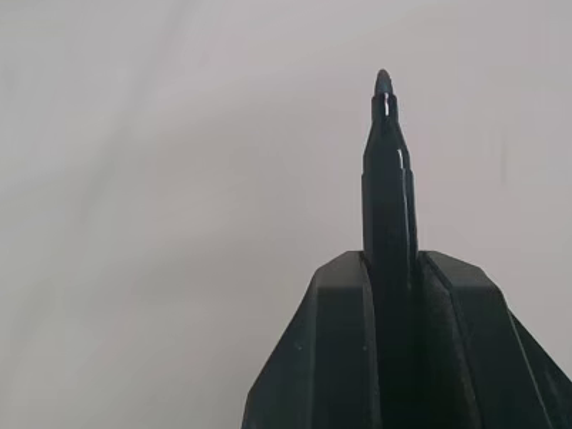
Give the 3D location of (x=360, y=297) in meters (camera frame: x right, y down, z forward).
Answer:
(0.010, 0.011, 0.073)

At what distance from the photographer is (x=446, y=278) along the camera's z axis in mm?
76

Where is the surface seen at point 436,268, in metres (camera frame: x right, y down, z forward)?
(0.022, 0.008, 0.081)

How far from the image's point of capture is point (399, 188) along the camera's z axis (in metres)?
0.092

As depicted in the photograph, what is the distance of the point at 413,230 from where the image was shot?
8.9 cm

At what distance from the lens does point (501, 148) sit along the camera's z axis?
17.0 centimetres

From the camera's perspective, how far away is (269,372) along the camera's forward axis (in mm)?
67

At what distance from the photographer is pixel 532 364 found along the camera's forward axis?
0.206ft

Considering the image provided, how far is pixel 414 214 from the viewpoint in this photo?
0.301ft

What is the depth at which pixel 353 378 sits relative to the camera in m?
0.062

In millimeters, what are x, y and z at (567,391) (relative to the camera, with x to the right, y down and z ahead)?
(32, 20, 61)

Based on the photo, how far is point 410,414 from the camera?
75 mm
